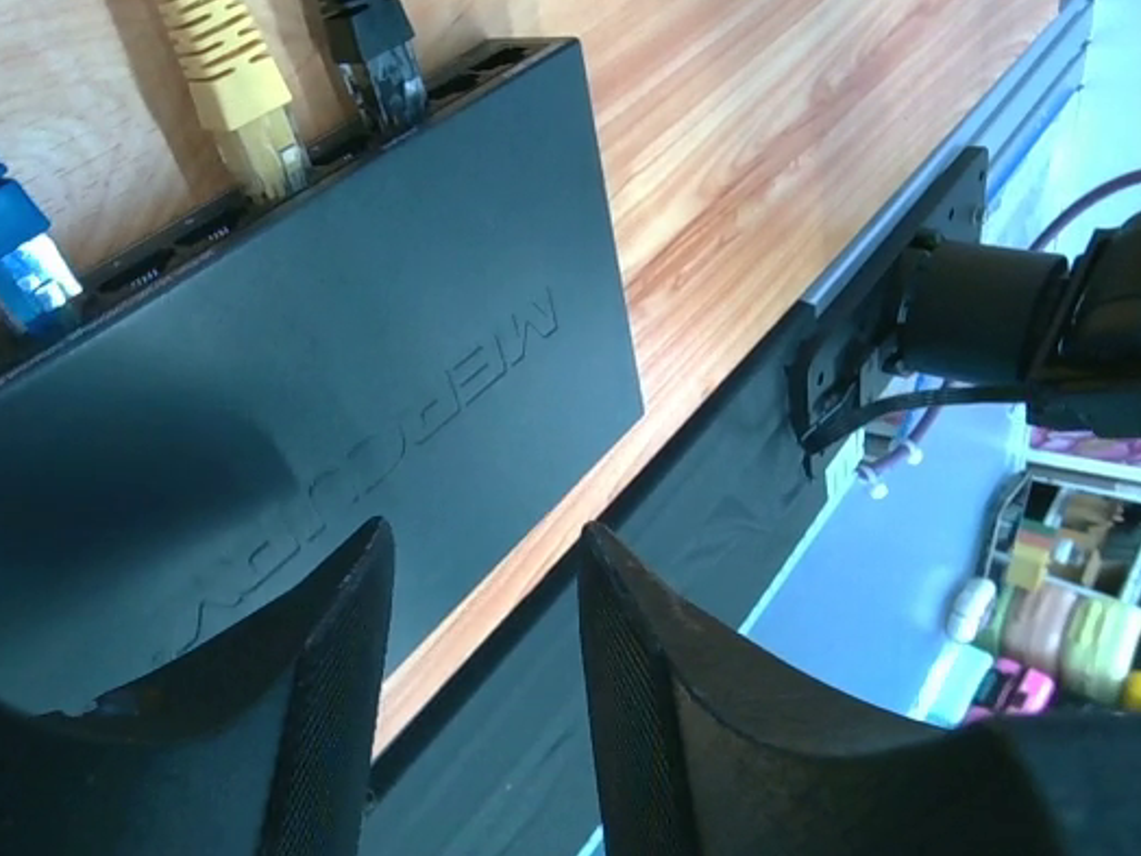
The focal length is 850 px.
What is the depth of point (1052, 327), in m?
0.34
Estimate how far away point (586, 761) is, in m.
0.31
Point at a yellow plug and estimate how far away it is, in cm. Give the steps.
Location: (240, 92)
Endpoints: (181, 62), (257, 30)
Size in the image = sqrt((257 - 181)^2 + (62 - 30)^2) = 82 px
True size ≈ 1.3 cm
Depth = focal length * true size / size in the image = 850 * 1.3 / 82 = 13.5 cm
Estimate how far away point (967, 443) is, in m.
0.60
